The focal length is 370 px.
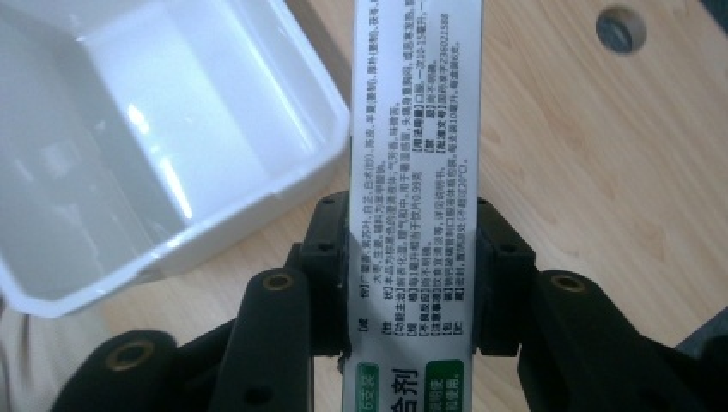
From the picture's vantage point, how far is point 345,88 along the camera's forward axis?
1.059 feet

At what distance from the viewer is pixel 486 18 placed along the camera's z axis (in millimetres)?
339

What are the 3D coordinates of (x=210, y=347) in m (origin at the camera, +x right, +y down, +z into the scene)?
(-0.027, 0.026, 0.067)

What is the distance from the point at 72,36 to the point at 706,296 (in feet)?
1.910

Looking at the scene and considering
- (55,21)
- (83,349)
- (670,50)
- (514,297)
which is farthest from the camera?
(670,50)

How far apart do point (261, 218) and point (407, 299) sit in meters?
0.201

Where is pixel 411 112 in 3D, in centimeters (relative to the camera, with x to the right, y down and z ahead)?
(1.1, -2.1, 8.3)

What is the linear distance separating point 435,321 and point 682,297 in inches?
13.87

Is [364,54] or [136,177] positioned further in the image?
[136,177]

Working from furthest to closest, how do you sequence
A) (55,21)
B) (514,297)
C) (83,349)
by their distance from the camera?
(83,349) > (55,21) > (514,297)

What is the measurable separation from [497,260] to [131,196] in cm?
31.1

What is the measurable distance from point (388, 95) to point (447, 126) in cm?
1.5

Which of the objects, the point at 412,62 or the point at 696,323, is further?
the point at 696,323

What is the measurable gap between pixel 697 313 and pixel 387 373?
0.369 m

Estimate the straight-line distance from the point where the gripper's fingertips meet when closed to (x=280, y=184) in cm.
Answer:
8.5

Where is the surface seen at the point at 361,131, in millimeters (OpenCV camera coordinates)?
(0, -16, 83)

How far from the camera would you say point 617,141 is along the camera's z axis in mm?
332

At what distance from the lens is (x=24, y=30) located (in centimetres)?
28.5

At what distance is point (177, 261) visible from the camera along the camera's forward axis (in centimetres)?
22.9

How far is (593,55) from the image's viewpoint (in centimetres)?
34.1

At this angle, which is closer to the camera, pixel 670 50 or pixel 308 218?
pixel 308 218

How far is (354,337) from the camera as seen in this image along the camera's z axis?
83 millimetres

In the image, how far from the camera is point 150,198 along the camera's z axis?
301mm

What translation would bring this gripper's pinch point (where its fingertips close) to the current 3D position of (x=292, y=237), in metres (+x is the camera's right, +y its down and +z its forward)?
(-0.066, 0.020, 0.191)

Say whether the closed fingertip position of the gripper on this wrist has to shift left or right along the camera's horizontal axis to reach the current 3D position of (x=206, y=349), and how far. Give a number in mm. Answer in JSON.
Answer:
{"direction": "left", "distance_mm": 37}

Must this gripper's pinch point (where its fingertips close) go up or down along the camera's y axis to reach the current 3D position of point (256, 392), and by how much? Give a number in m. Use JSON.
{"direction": "down", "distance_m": 0.018}

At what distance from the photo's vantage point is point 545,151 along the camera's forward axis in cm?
32.7
